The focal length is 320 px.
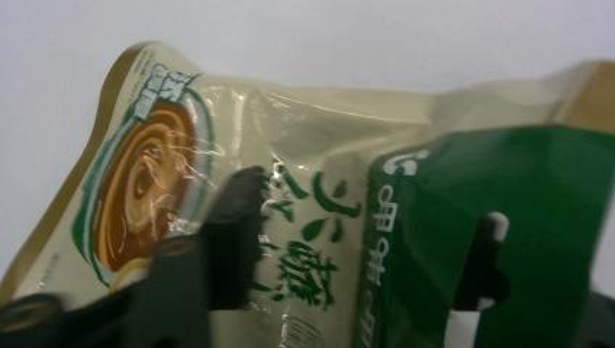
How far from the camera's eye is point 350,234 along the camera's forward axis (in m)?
0.094

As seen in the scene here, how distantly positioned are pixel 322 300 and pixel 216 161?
0.177ft

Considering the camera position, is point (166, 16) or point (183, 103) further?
point (166, 16)

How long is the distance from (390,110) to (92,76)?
0.452ft

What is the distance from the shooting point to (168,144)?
104 mm

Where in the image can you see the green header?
(509, 190)

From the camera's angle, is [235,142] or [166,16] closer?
[235,142]

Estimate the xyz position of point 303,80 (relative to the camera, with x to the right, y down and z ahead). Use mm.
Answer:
(-1, -41, 139)

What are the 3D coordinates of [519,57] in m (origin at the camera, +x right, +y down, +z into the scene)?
(0.091, -0.050, 0.134)

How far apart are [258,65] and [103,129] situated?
7.3 cm

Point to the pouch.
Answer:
[305,218]

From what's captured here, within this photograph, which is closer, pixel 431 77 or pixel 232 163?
pixel 232 163

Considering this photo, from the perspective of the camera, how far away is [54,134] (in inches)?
5.49

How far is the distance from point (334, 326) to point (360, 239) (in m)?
0.026

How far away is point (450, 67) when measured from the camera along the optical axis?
0.136m

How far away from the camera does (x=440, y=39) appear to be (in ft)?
0.459

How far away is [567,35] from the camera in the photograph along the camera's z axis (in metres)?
0.135

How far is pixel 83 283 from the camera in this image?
99mm

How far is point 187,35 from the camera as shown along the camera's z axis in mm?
151
